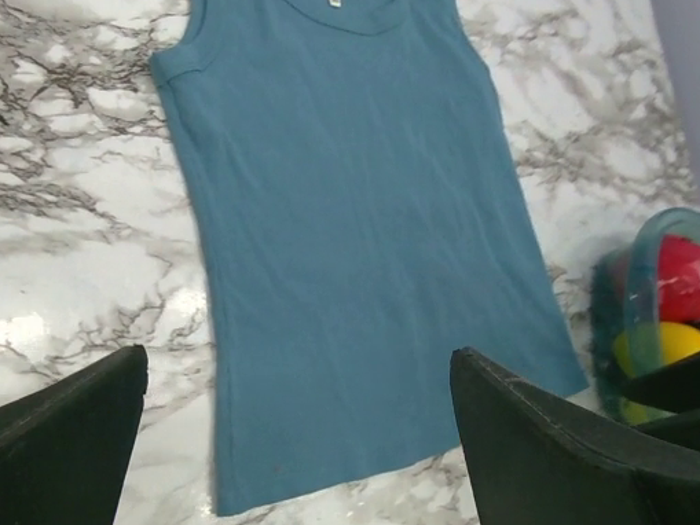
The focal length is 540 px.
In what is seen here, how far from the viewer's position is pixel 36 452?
3.44 inches

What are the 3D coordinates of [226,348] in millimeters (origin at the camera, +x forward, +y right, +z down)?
(370, -87, 60)

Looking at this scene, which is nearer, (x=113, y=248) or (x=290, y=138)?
(x=113, y=248)

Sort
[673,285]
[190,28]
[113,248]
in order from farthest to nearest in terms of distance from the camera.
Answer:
[673,285], [190,28], [113,248]

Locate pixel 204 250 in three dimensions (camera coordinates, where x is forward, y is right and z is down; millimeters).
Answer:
(377, -103, -8)

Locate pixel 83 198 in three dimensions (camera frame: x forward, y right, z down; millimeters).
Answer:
(344, -174, -42)

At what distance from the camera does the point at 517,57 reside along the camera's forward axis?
603 millimetres

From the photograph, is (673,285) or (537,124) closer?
(673,285)

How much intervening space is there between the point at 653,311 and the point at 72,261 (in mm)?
477

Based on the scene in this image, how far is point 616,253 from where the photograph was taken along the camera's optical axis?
2.040ft

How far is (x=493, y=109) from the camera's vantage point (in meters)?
0.560

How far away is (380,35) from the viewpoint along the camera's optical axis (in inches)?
19.84

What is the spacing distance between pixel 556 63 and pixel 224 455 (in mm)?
556

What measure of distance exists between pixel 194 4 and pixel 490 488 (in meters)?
0.413

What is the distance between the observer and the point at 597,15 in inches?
27.61

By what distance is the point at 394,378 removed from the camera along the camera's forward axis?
1.432ft

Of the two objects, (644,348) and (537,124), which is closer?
(644,348)

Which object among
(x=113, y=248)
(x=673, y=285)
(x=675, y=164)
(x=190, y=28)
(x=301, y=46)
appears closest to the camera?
(x=113, y=248)

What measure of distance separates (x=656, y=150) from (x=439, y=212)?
1.264 ft

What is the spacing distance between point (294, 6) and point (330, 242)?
0.204 meters

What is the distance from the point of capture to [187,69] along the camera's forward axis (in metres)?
0.396

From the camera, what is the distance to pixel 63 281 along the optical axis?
32.7 centimetres

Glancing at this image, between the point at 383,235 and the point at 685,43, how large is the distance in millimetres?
614
